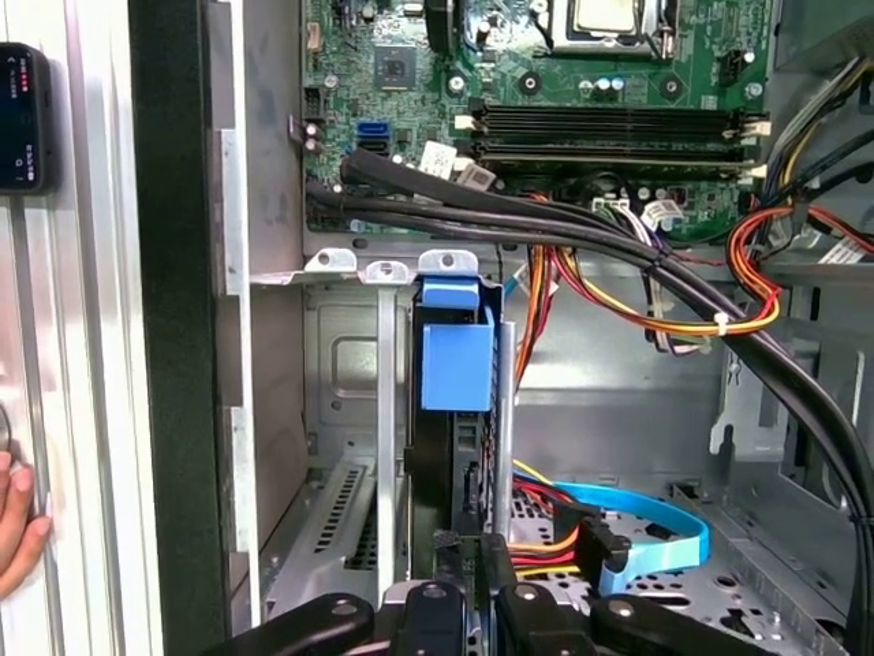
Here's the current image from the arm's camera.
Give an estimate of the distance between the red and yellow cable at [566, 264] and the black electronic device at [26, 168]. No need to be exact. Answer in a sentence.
The distance is about 30 cm.

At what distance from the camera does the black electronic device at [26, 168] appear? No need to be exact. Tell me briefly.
About 30 cm.

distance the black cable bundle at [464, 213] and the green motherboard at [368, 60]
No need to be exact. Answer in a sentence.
It comes to 12 cm.

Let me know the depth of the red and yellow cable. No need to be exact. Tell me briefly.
Somewhere near 24 cm.

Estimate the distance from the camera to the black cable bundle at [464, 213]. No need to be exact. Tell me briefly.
About 23 cm from the camera.

